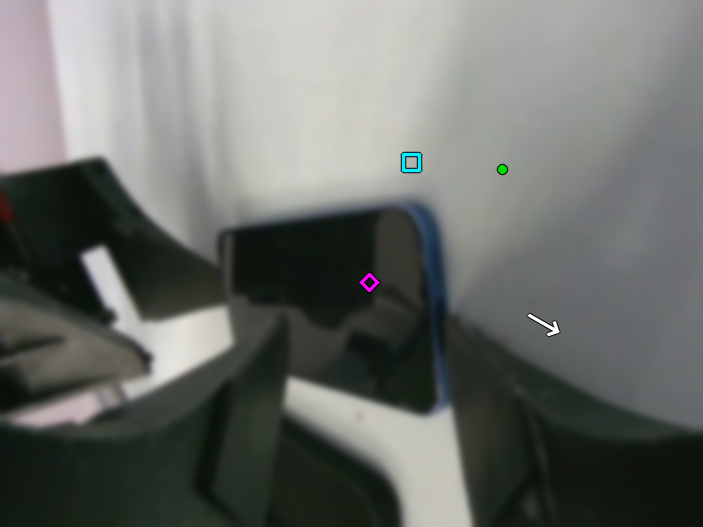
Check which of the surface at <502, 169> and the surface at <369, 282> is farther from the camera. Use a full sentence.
Comparing the surface at <502, 169> with the surface at <369, 282>, the object at greater depth is the surface at <369, 282>.
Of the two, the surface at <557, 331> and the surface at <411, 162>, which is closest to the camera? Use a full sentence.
Looking at the surface at <557, 331> and the surface at <411, 162>, what sits nearer the lens is the surface at <557, 331>.
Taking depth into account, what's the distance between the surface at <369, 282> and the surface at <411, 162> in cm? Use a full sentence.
The direct distance between the surface at <369, 282> and the surface at <411, 162> works out to 4.4 cm.
